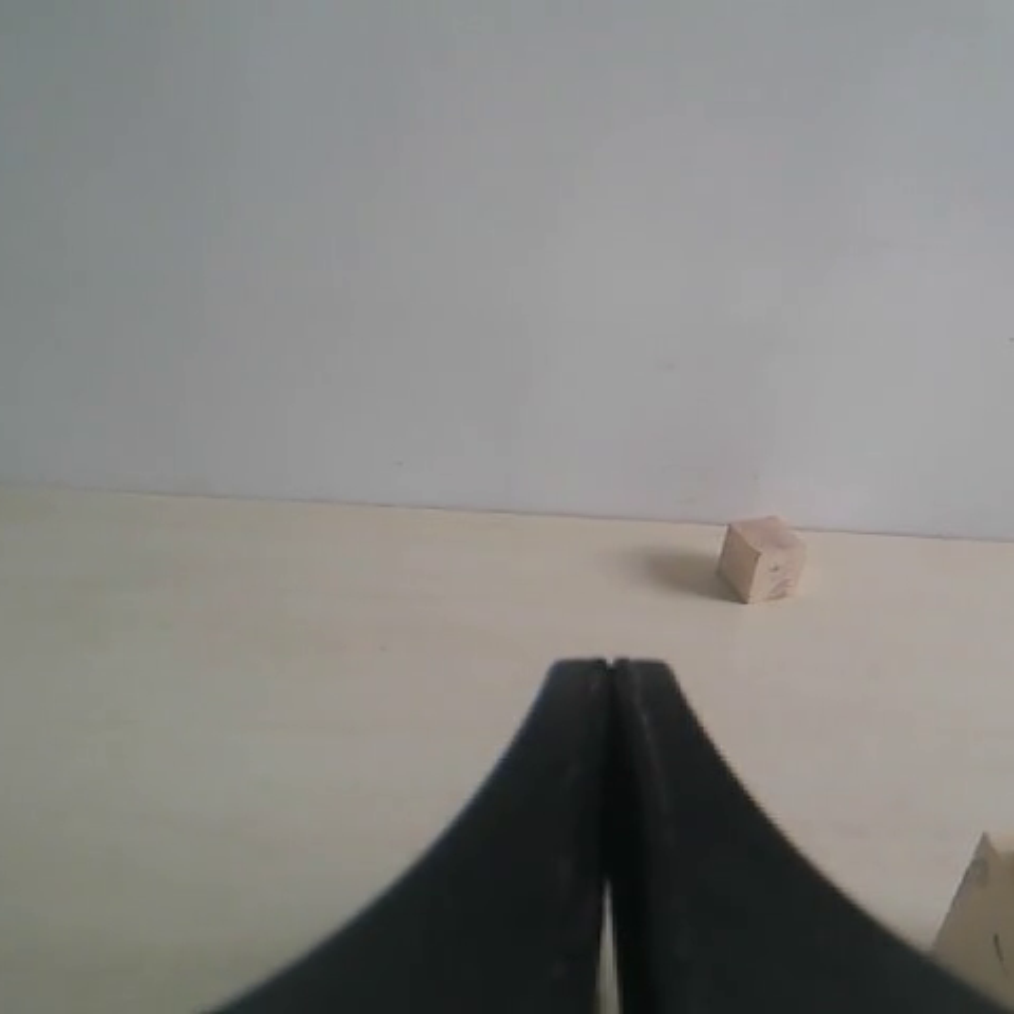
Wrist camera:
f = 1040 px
At a 30 millimetres opening, is the small wood cube near (761, 554) narrow enough for the gripper fingers? Write 1 for yes and 0 for no.
0
Identify the direction, left or right, in which the small wood cube near (761, 554) must move to be horizontally centred in the picture.
left
